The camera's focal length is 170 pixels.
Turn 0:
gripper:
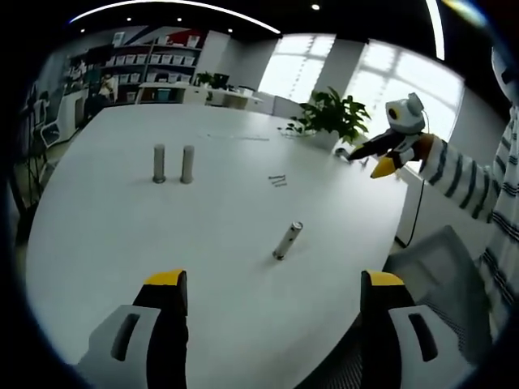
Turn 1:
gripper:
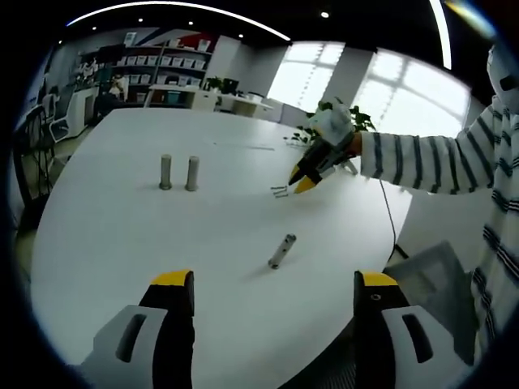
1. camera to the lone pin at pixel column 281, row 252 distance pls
216mm
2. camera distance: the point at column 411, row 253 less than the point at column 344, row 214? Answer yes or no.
No
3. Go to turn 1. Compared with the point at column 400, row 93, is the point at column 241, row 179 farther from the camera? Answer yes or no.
No
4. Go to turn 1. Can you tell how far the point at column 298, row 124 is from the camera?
1751mm
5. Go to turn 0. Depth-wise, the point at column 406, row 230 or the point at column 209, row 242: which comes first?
The point at column 209, row 242
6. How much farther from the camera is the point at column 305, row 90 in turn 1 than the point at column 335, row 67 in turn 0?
876mm
